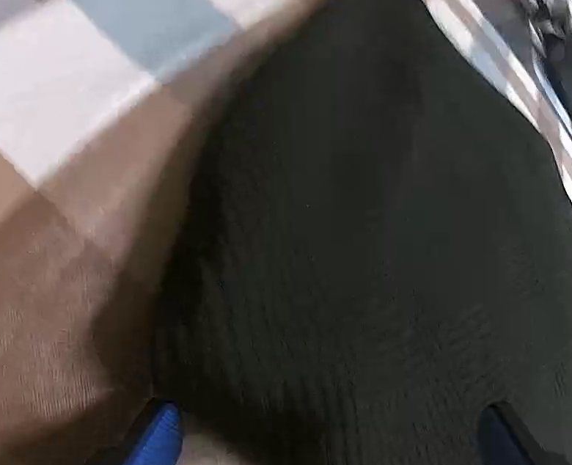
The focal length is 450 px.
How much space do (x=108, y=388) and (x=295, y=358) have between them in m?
0.060

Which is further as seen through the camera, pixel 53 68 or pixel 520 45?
pixel 520 45

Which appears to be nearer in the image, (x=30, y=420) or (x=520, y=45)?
(x=30, y=420)

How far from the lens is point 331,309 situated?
0.157 m

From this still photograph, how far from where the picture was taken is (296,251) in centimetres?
15.8

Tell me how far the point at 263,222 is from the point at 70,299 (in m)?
0.069

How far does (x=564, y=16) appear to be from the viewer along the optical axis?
5.473 feet

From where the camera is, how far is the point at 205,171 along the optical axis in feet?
0.541

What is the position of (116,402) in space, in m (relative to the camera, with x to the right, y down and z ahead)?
(-0.052, 0.050, 0.123)

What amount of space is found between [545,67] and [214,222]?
155.4cm

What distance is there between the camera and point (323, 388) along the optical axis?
0.464ft

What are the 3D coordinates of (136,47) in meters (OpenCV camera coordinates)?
(-0.065, -0.081, 0.178)

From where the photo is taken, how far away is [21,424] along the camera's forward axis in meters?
0.104

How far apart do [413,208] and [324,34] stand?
11.2 centimetres

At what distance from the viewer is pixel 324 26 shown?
0.795ft

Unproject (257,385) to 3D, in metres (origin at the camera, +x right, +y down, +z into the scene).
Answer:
(-0.009, 0.045, 0.128)

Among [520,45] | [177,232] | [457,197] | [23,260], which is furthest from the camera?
[520,45]

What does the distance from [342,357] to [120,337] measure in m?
0.075

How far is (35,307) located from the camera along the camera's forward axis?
0.120 m

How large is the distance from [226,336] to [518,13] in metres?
2.289

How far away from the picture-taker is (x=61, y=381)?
116 millimetres

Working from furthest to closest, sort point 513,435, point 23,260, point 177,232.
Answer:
1. point 177,232
2. point 23,260
3. point 513,435

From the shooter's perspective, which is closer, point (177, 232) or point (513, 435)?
point (513, 435)
